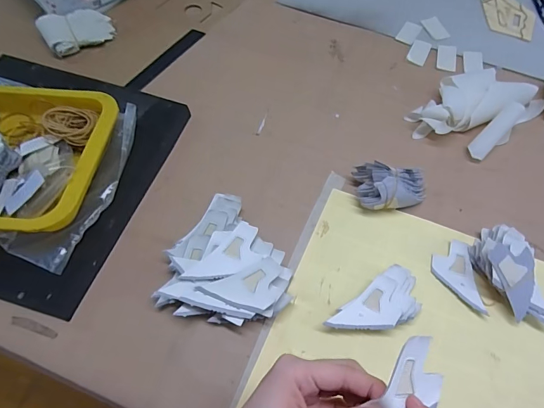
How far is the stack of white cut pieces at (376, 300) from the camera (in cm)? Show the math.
Edges: (336, 328), (407, 269)
Actual span ~ 10.3 cm
Span in the image = sqrt((407 - 336)**2 + (328 - 269)**2) = 92 px
Focal length ~ 360 px
Distance from the camera = focal length * actual span / span in the image = 360 * 10.3 / 92 = 40.3 cm
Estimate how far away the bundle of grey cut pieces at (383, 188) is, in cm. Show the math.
Edges: (353, 179), (423, 179)
Actual span ~ 8.9 cm
Span in the image = 423 - 353 = 70 px
Distance from the camera = focal length * actual span / span in the image = 360 * 8.9 / 70 = 45.8 cm
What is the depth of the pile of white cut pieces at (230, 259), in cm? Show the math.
Edges: (152, 296), (292, 296)
Actual span ~ 15.9 cm
Span in the image = 292 - 152 = 140 px
Distance from the camera = focal length * actual span / span in the image = 360 * 15.9 / 140 = 40.9 cm
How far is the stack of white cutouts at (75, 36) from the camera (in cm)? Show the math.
Edges: (44, 41), (110, 17)
Actual span ~ 10.9 cm
Span in the image = sqrt((110 - 44)**2 + (41 - 17)**2) = 70 px
Distance from the camera = focal length * actual span / span in the image = 360 * 10.9 / 70 = 56.1 cm
